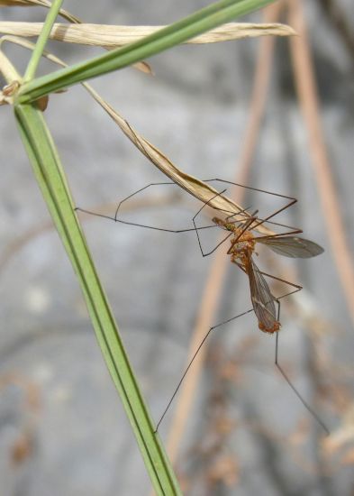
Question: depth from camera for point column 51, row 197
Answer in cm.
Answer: approximately 14.7 cm

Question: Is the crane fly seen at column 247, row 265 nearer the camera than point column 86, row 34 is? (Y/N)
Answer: N

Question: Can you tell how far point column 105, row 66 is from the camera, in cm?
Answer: approximately 13.7 cm

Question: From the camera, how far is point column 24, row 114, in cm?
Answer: approximately 14.5 cm

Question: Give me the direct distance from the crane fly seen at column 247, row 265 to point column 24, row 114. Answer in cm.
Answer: approximately 7.0 cm

